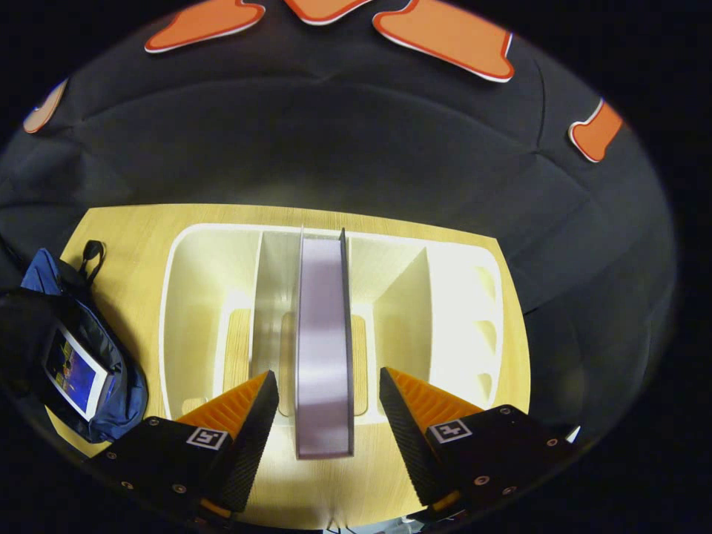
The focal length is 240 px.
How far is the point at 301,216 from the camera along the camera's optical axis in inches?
16.63

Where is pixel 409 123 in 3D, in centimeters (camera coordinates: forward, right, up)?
(23.2, 7.3, 19.4)

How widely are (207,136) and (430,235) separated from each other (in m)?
0.44

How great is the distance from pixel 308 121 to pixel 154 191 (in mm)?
323

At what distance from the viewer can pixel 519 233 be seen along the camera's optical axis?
475 millimetres

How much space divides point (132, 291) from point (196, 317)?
204 mm

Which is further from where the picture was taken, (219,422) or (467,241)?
(467,241)

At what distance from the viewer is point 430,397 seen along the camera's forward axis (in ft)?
0.32

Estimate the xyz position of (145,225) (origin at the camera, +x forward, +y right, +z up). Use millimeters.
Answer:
(335, -423, 105)

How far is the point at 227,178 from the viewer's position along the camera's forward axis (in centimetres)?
31.6

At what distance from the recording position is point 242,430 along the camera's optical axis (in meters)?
0.07

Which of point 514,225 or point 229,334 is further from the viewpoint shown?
point 514,225

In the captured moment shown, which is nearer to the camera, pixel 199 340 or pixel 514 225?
pixel 199 340

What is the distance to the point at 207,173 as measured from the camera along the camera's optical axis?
296mm

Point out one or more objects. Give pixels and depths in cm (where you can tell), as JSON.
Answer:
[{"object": "blue schoolbag", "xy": [117, 400]}, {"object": "table", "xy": [139, 222], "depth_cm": 33.2}, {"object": "pale bookshelf", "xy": [191, 252], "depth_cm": 19.6}]

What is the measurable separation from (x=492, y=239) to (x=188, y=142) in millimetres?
655

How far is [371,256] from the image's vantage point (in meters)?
0.25

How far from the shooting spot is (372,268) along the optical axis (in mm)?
271
